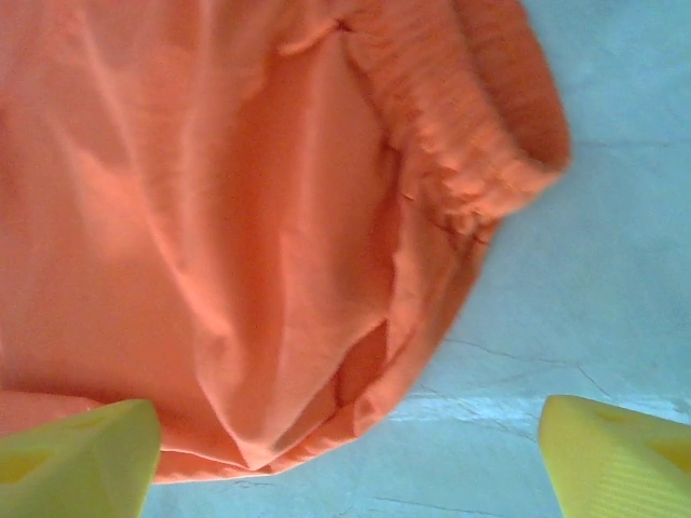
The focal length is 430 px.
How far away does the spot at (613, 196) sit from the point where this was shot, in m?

0.142 meters

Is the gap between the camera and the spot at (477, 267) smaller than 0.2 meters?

yep

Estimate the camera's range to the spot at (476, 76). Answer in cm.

13.0 centimeters

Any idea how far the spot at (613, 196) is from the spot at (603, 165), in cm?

1.1 centimeters

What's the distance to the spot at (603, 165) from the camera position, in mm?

142 millimeters

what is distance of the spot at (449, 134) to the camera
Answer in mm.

135 millimeters

